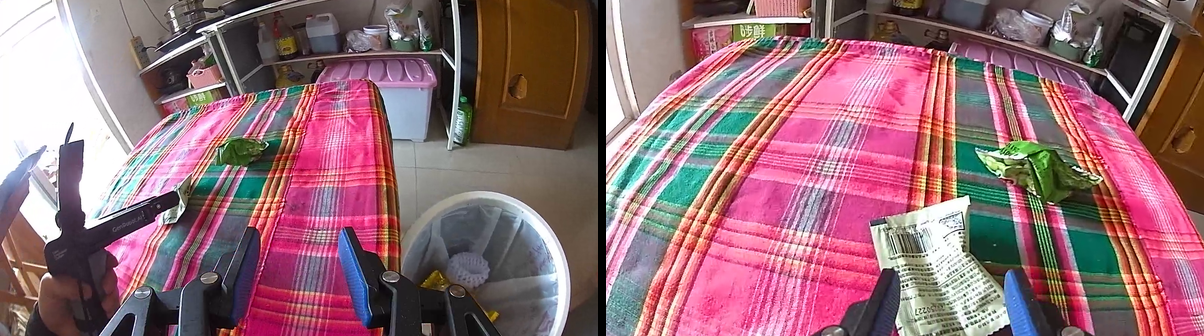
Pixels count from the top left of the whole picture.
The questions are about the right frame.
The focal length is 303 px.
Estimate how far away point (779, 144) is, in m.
0.19
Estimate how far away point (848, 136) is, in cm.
21.5
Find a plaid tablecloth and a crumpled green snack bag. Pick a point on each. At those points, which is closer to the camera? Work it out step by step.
Plaid tablecloth: at (758, 204), depth ≈ 15.5 cm
Crumpled green snack bag: at (1038, 167), depth ≈ 18.4 cm
Compare the depths: 15.5 < 18.4
Closer to the camera: plaid tablecloth
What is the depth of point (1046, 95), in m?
0.34
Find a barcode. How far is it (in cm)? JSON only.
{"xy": [911, 242], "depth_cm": 16.0}
